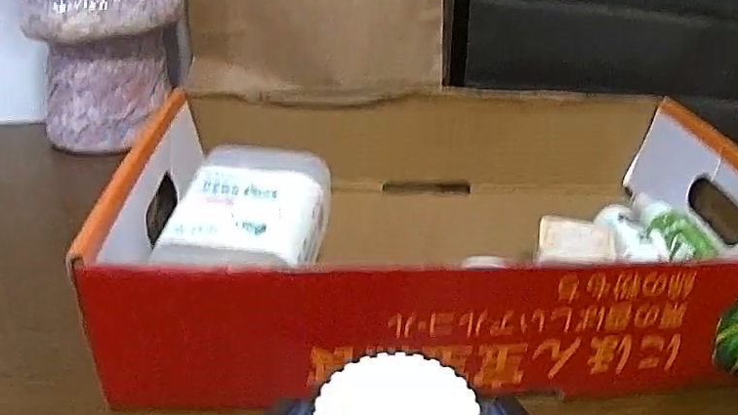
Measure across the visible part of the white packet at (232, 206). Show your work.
Real span ~ 6.9 cm
Edge pixels: (178, 205), (328, 209)
Span in pixels = sqrt((328 - 178)**2 + (209 - 205)**2) = 150 px
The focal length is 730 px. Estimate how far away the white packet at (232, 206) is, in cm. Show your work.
Distance = focal length * real span / span in pixels = 730 * 6.9 / 150 = 33.6 cm
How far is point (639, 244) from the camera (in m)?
0.381
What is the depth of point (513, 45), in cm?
52.0
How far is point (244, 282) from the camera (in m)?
0.261
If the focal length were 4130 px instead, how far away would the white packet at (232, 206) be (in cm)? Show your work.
Distance = focal length * real span / span in pixels = 4130 * 6.9 / 150 = 190.0 cm
